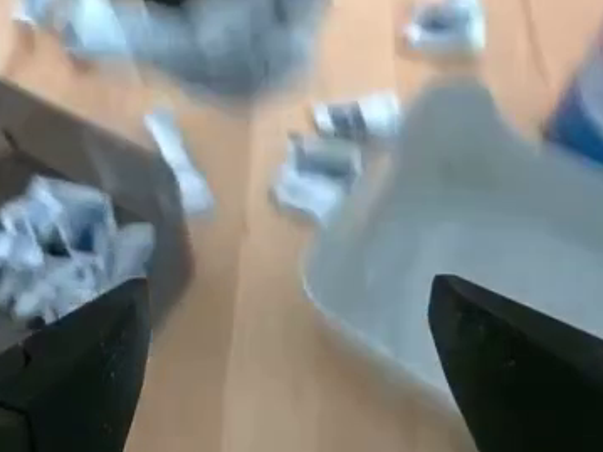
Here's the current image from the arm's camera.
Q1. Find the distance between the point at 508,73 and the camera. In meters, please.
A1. 0.365 meters

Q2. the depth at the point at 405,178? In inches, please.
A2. 12.9 inches

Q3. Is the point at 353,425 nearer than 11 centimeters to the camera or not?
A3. No

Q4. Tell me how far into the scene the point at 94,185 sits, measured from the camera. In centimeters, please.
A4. 32.9 centimeters

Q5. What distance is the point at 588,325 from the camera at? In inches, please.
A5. 11.5 inches

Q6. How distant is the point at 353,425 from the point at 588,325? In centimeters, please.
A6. 12.8 centimeters

